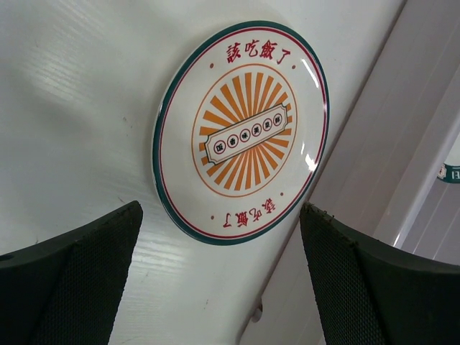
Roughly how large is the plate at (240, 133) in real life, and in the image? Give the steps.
Actual size ≈ 17.3 cm
Edge pixels: (197, 239), (283, 26)
Size in the image = sqrt((283 - 197)^2 + (239 - 26)^2) = 230 px
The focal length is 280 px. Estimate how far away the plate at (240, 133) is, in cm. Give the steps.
Depth = focal length * actual size / size in the image = 280 * 17.3 / 230 = 21.1 cm
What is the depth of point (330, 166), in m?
0.312
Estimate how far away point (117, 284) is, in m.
0.119
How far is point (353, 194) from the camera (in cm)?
27.1
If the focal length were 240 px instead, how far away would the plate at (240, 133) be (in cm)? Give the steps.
Depth = focal length * actual size / size in the image = 240 * 17.3 / 230 = 18.1 cm
